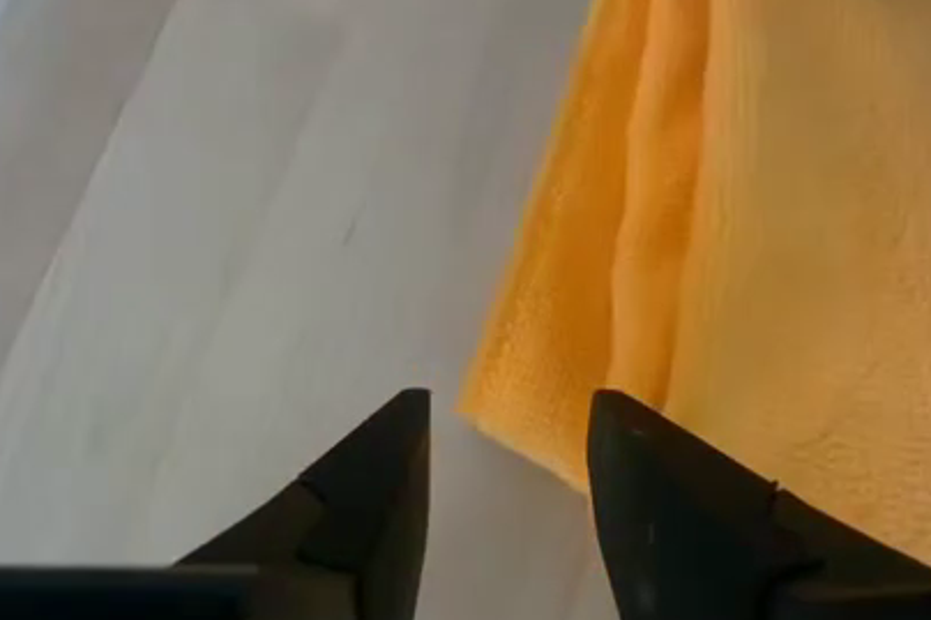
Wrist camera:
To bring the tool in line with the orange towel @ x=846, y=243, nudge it right.
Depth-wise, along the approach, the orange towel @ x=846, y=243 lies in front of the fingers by 0.037m.
